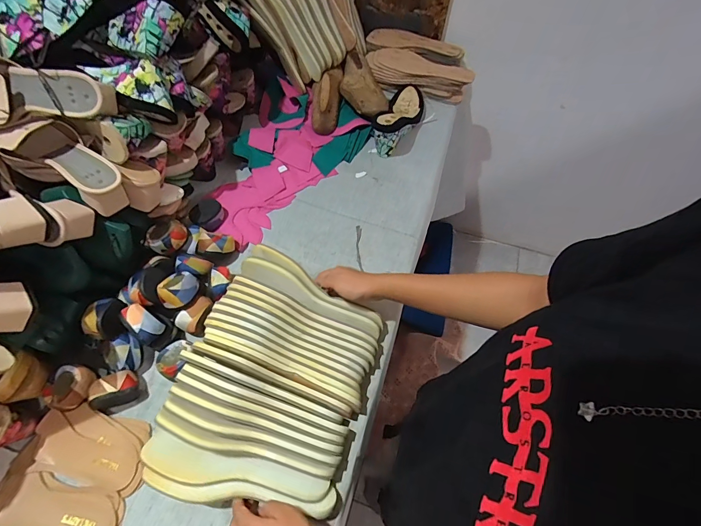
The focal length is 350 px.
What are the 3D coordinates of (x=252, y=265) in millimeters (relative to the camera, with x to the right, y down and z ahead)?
(-155, 3, 556)

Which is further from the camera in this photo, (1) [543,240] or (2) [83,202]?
(1) [543,240]

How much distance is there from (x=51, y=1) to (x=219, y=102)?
10.12 inches

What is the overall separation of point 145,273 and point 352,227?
368 millimetres

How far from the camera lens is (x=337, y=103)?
0.804 m

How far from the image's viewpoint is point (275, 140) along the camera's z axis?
0.770 m

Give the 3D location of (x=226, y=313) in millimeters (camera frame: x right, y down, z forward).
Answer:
(-180, 74, 511)

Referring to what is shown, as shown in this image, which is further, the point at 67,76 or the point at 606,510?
the point at 67,76

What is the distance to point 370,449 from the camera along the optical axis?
1.135 meters

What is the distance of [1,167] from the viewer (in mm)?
466

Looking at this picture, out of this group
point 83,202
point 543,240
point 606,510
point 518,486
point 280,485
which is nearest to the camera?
point 606,510

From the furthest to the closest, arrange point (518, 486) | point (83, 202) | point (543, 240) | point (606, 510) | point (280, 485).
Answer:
point (543, 240)
point (83, 202)
point (280, 485)
point (518, 486)
point (606, 510)

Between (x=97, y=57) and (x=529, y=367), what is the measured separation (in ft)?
2.451

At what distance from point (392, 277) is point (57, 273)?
470 mm

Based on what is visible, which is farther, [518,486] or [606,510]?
[518,486]

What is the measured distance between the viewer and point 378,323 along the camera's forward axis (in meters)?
0.550

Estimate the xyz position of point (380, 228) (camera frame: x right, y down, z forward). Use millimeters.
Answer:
(59, -68, 690)

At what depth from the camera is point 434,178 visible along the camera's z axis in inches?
29.74

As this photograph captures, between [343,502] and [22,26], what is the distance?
776mm

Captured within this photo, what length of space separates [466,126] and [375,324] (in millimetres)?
762

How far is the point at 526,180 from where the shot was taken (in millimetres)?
1077

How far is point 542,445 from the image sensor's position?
0.196 m

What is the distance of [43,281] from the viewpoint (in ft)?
1.595
